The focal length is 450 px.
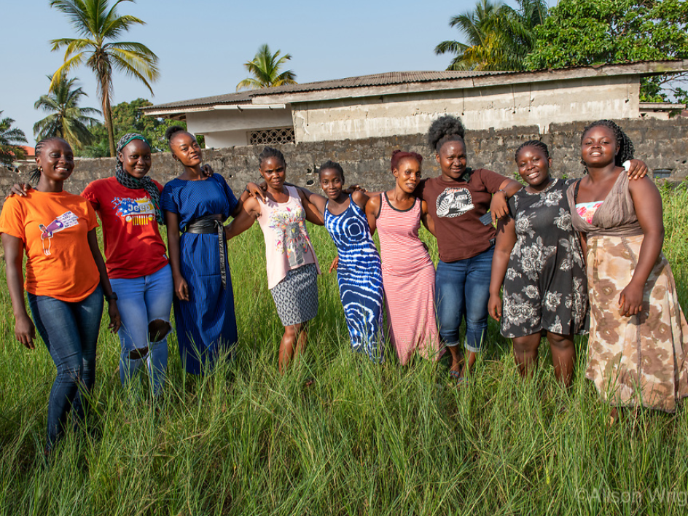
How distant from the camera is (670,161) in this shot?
753 centimetres

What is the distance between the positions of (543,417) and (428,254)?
4.08 ft

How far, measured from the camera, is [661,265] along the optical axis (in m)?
2.34

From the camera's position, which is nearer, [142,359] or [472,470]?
[472,470]

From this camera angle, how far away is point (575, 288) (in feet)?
8.53

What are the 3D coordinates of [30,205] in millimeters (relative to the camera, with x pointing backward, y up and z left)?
(-2290, 268, 1613)

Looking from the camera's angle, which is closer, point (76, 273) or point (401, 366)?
point (76, 273)

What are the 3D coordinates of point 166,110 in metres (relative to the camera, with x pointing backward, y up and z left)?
(-12.47, 4.10, 4.93)

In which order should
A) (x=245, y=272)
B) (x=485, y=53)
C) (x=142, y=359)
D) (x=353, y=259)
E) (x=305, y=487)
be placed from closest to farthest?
(x=305, y=487) < (x=142, y=359) < (x=353, y=259) < (x=245, y=272) < (x=485, y=53)

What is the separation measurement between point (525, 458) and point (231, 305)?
6.68 ft

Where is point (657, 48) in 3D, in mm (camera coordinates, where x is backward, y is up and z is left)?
(-18309, 8259, -12350)

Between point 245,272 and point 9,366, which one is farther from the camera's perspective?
point 245,272

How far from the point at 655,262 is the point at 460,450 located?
4.32ft

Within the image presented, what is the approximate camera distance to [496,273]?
2840 mm

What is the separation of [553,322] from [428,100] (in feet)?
30.6

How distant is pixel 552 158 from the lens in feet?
24.9

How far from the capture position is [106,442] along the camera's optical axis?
2058mm

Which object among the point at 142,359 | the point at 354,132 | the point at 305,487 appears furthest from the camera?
the point at 354,132

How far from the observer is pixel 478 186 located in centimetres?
294

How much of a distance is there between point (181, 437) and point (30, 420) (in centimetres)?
91

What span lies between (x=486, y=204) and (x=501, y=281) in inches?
20.4

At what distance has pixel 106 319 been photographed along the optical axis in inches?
158

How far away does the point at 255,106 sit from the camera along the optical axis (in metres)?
11.8
